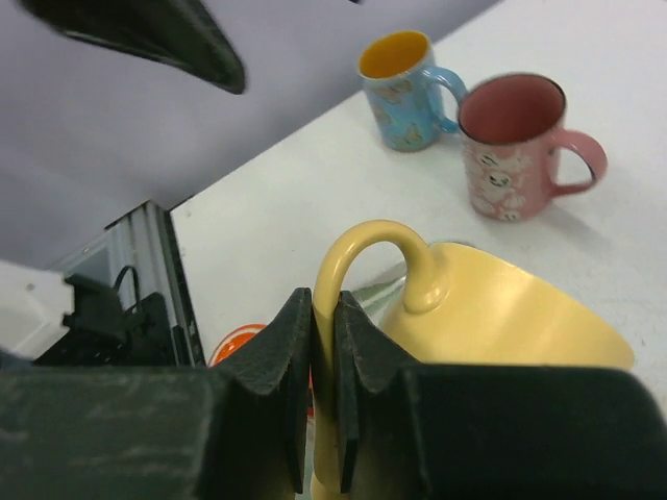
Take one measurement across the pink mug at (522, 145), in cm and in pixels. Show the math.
True span ≈ 12.7 cm
Endpoints: (491, 79), (549, 201)
Span in the image = sqrt((549 - 491)^2 + (201 - 79)^2) = 135 px
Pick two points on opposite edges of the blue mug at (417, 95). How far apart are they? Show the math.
True span ≈ 13.1 cm
Endpoints: (394, 33), (434, 140)
Span in the image = sqrt((434 - 394)^2 + (140 - 33)^2) = 114 px
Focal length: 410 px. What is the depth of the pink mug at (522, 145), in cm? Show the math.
Depth = focal length * true span / span in the image = 410 * 12.7 / 135 = 38.6 cm
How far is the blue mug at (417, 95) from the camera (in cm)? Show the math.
Depth = focal length * true span / span in the image = 410 * 13.1 / 114 = 47.1 cm
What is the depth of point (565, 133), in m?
0.322
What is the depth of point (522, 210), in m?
0.399
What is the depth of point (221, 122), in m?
0.623
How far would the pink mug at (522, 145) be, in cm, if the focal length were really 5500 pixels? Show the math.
Depth = focal length * true span / span in the image = 5500 * 12.7 / 135 = 517.4 cm
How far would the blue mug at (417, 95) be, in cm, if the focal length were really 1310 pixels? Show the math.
Depth = focal length * true span / span in the image = 1310 * 13.1 / 114 = 150.5 cm
